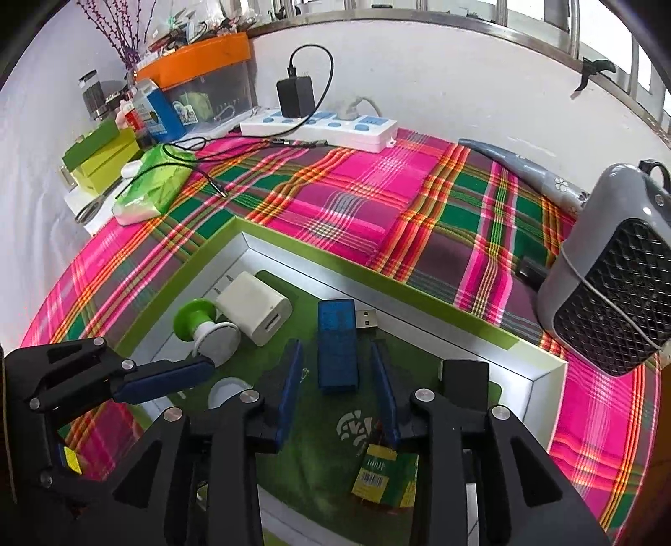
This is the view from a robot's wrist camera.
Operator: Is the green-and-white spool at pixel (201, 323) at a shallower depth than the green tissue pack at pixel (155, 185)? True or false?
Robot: true
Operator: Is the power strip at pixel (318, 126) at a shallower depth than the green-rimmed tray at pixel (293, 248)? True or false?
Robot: false
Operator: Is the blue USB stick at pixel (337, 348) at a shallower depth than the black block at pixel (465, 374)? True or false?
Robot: false
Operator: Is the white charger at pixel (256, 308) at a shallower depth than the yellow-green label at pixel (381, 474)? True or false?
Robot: false
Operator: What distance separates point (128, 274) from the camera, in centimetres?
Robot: about 20.7 centimetres
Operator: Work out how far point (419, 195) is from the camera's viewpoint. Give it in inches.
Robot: about 9.3 inches
